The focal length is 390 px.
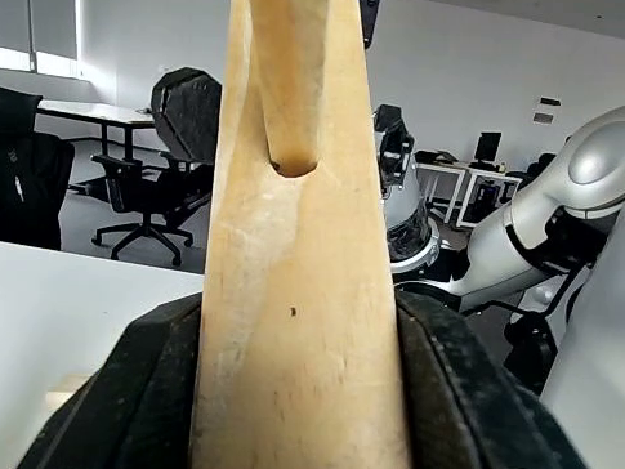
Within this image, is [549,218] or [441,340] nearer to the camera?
[441,340]

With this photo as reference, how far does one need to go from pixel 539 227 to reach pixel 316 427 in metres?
0.324

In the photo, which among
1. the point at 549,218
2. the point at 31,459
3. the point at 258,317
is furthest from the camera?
the point at 549,218

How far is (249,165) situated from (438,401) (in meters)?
0.060

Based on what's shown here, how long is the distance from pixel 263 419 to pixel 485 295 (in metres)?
0.348

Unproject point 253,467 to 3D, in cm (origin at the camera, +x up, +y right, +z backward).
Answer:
(-3.9, -1.0, -6.2)

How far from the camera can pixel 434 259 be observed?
0.367 meters

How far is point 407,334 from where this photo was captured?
73 millimetres

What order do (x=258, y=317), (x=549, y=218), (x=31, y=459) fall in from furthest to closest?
(x=549, y=218)
(x=258, y=317)
(x=31, y=459)

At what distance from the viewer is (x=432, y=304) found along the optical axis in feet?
0.256

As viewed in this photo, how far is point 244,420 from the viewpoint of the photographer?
0.065 meters

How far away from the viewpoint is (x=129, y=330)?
0.219ft

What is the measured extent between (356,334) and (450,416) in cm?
2.2

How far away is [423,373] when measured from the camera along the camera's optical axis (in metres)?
0.065

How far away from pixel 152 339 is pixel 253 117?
54 millimetres

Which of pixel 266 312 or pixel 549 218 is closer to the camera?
pixel 266 312

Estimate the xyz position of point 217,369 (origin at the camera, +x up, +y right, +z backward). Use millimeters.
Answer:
(-25, -17, -68)

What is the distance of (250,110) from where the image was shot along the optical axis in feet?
0.304

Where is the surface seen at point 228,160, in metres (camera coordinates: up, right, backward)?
(0.016, -0.019, -0.088)

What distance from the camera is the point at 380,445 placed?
65 mm

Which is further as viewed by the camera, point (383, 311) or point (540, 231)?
point (540, 231)

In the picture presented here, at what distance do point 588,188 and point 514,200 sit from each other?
0.068 meters

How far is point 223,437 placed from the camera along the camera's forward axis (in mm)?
63
